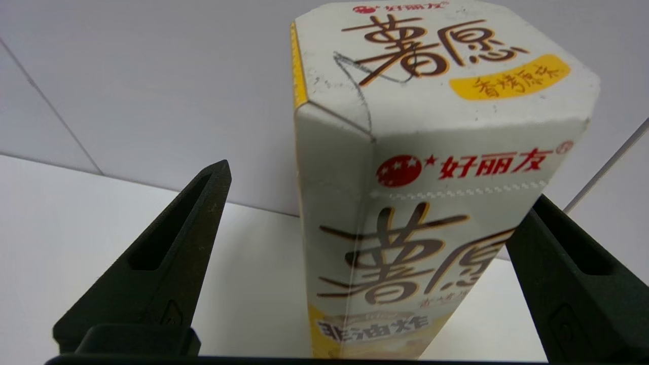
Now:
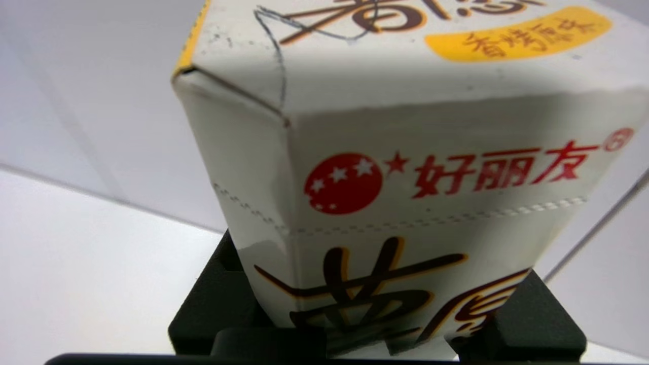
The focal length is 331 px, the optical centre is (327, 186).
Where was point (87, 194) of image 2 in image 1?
[30, 171]
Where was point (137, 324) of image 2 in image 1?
hidden
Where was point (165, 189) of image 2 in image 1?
[122, 153]
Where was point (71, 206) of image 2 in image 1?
[10, 186]
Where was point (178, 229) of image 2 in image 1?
[143, 200]
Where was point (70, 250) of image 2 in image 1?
[14, 234]
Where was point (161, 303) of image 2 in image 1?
hidden
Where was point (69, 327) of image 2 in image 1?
[21, 320]
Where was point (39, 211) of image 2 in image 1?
out of view
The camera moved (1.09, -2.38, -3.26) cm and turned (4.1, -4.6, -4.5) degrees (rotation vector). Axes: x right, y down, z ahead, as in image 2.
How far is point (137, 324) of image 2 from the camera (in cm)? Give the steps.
Same point in image 1: hidden, so can't triangulate
Depth by eye ≈ 29.1 cm
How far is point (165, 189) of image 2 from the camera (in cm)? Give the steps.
Same point in image 1: (122, 153)
Lens distortion: small
With the camera's turn undone = (122, 153) rotated by (-4.1, 4.6, 4.5) degrees = (160, 164)
Disparity in y = 164 − 189 = -25 px
Pixels from centre = 164 − 186 = -22 px
Depth = (focal length × move down − pixels from centre × move ahead) / disparity = (331 × (-2.38) − (-22) × (-3.26)) / (-25) = (-787.78 − 71.72) / (-25) = -859.5 / (-25) = 34.4 cm
